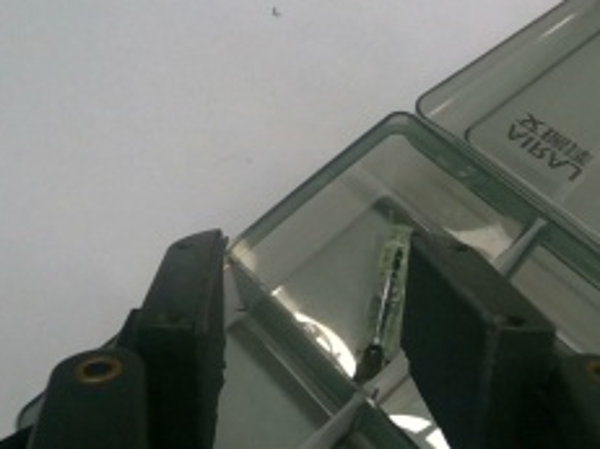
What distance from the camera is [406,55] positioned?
22.8cm

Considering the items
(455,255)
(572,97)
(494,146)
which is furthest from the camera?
(572,97)

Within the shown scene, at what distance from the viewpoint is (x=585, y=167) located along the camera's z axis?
180 millimetres

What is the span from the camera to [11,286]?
18.3cm

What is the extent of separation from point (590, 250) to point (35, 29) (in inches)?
9.01

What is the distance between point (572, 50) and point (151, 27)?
165 millimetres

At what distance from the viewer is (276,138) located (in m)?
0.21

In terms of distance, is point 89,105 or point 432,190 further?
point 89,105

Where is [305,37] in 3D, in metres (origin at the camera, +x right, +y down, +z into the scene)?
(0.002, -0.076, 0.234)

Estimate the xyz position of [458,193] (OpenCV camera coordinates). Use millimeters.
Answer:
(53, -10, 196)

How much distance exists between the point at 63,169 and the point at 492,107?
0.500 ft

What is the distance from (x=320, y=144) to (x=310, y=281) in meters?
0.06

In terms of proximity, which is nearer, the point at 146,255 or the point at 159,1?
the point at 146,255

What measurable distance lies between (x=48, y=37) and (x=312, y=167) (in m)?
0.13

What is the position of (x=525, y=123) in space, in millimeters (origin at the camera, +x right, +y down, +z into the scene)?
(73, -33, 189)

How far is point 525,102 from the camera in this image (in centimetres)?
19.5

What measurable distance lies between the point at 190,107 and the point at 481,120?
106 millimetres

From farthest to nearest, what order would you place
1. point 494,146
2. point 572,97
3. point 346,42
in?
point 346,42, point 572,97, point 494,146

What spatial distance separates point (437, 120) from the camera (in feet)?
0.60

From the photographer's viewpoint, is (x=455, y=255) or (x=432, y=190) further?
(x=432, y=190)

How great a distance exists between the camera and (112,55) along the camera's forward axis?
23.2 centimetres

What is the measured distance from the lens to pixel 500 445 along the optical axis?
0.08m

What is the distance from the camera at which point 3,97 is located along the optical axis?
22.3cm
